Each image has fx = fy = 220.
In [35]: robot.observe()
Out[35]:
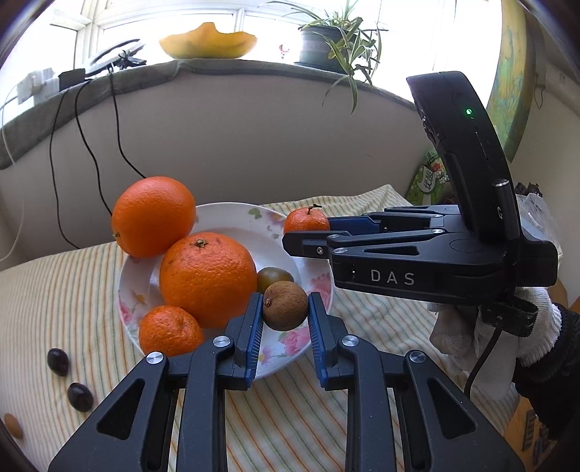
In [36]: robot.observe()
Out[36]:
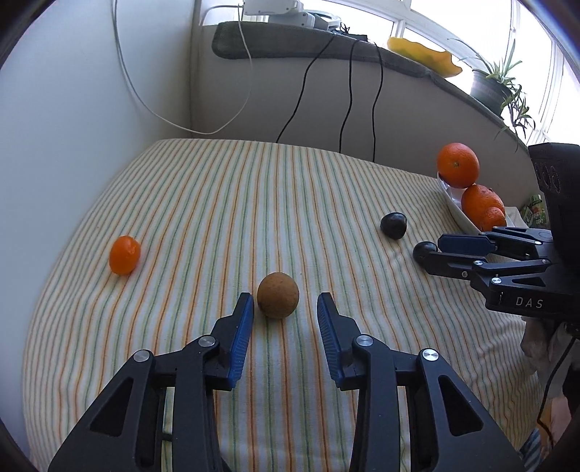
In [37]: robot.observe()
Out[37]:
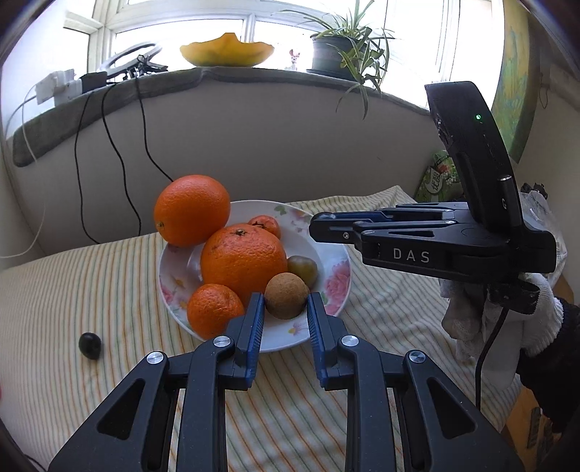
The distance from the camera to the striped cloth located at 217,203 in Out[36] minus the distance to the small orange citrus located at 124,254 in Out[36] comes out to 0.065 meters.
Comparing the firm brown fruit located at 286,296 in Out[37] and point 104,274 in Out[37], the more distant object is point 104,274 in Out[37].
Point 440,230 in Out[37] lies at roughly 0.088 meters from the camera.
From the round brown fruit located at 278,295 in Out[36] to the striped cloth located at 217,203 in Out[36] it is 0.108 meters.
